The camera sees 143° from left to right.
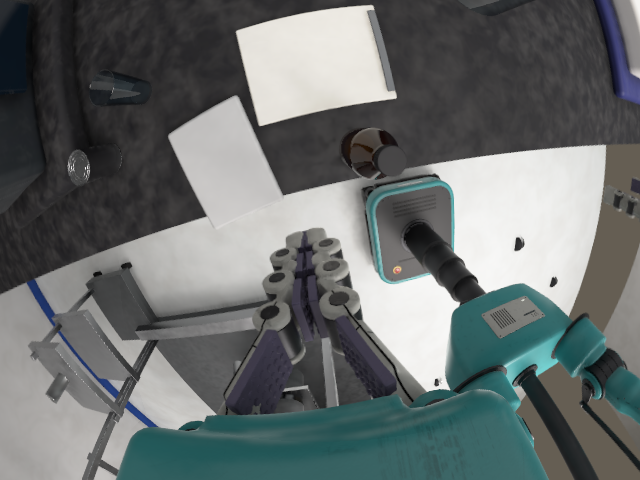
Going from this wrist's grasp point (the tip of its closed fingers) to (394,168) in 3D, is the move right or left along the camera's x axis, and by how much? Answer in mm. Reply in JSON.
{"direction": "right", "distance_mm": 94}

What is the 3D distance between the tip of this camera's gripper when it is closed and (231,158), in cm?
36.3

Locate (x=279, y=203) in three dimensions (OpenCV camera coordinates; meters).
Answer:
(-0.228, -0.205, 1.423)

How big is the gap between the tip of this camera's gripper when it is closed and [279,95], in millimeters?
371

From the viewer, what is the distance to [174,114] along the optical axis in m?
0.402

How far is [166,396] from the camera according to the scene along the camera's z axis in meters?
2.256

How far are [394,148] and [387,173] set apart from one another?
0.031 meters

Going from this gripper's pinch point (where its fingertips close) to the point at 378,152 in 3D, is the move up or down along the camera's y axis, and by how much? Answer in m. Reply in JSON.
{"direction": "up", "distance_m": 0.113}

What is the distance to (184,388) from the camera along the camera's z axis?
2161 mm

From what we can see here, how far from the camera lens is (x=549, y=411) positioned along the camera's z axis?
0.342m

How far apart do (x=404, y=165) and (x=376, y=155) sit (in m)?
0.036

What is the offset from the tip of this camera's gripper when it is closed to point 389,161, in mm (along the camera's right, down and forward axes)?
(88, -102, 134)

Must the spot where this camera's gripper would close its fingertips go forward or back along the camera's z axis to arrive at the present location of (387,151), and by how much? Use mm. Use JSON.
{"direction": "forward", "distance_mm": 129}

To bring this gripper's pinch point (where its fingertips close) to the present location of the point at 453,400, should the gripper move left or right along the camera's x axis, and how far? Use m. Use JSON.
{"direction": "right", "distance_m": 0.030}

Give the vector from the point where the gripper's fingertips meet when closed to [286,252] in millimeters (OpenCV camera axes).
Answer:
(-11, -4, -16)

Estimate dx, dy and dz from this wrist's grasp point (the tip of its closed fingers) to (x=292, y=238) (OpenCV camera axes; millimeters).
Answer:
(-10, -11, 1)

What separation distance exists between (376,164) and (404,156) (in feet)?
0.116

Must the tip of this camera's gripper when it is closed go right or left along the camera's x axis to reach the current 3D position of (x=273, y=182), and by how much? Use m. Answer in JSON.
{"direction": "left", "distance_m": 0.079}

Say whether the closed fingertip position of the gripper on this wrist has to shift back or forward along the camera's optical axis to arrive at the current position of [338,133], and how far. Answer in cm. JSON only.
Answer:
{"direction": "forward", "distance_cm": 29.4}

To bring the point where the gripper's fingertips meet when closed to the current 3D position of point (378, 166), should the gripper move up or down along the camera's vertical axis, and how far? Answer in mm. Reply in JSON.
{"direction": "up", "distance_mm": 96}
